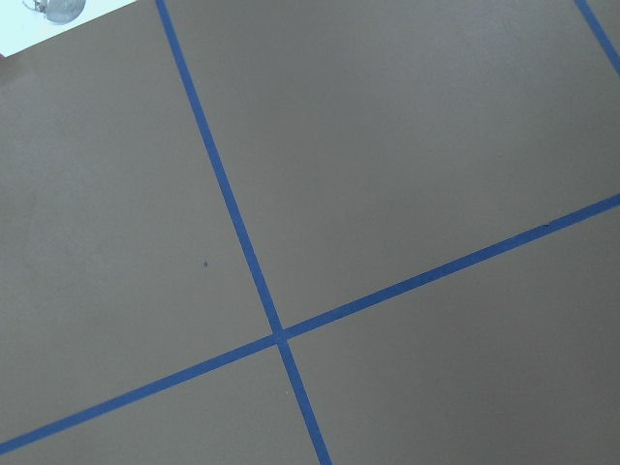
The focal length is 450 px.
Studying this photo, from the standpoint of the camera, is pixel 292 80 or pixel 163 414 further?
pixel 292 80

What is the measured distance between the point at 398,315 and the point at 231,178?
0.682ft

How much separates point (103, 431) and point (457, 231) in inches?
14.88

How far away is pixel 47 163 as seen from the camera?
0.467m

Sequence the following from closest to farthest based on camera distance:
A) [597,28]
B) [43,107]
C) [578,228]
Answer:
[578,228], [597,28], [43,107]

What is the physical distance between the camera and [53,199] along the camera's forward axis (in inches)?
18.08

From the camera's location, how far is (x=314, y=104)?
0.451 m

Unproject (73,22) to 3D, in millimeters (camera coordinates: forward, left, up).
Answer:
(498, 264, 236)

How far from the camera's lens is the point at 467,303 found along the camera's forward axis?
406 millimetres

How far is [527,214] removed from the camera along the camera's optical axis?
414mm

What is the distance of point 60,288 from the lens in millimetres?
443

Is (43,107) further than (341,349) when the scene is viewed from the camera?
Yes

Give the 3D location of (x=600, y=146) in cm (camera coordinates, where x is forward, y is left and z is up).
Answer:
(41.8, -27.1, 8.2)

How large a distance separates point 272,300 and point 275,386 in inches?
3.03

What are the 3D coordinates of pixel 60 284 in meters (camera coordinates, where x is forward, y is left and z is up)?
(0.443, 0.246, -0.049)

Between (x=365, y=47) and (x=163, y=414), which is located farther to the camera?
(x=365, y=47)

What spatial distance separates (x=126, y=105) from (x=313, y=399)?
13.79 inches

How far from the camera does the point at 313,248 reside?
42.7 cm

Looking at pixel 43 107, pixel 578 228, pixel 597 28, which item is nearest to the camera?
pixel 578 228

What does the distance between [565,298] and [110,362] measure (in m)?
0.421

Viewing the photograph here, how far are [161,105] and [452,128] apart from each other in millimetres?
295

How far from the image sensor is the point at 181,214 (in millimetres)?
444

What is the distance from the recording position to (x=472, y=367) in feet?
1.302
